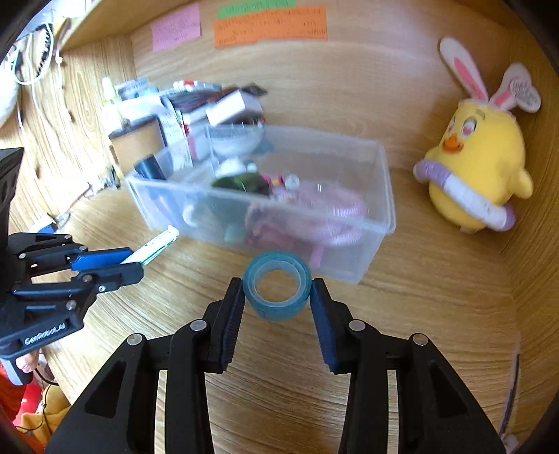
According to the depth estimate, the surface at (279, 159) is 29.5 cm from the camera.
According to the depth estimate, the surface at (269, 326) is 15.7 cm from the camera.
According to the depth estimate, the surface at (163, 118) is 29.3 cm from the camera.
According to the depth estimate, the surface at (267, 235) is 17.7 cm from the camera.
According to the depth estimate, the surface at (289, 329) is 15.5 cm from the camera.
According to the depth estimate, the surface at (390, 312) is 15.6 cm from the camera.
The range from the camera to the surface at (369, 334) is 6.9 cm.
